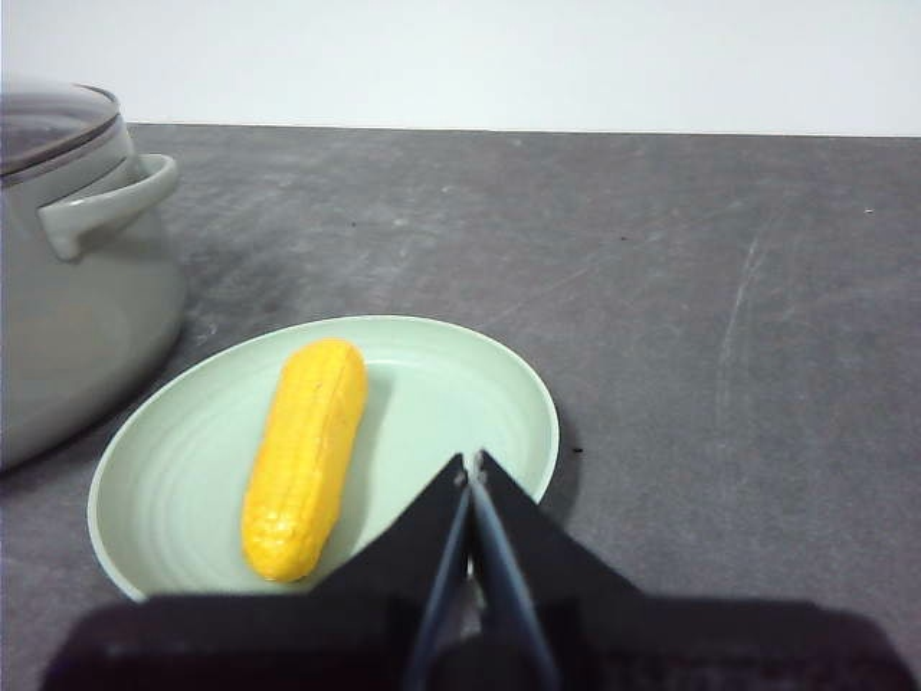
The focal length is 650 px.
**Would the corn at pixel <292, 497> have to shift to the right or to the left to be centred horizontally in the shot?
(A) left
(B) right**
B

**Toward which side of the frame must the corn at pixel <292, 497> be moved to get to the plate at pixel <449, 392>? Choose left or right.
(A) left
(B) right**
B

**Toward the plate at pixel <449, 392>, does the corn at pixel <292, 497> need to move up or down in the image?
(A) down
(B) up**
B

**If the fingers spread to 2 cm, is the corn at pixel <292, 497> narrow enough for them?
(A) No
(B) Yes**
A

